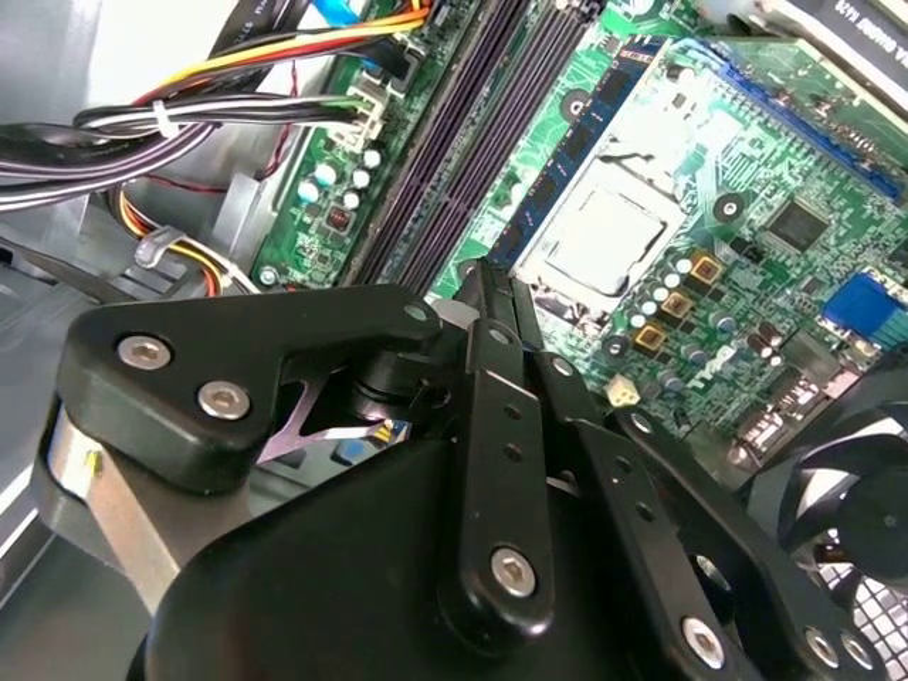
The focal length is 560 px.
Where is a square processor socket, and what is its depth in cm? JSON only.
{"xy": [619, 216], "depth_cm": 22.0}
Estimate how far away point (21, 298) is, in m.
0.23
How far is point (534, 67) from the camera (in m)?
0.19
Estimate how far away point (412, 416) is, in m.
0.11
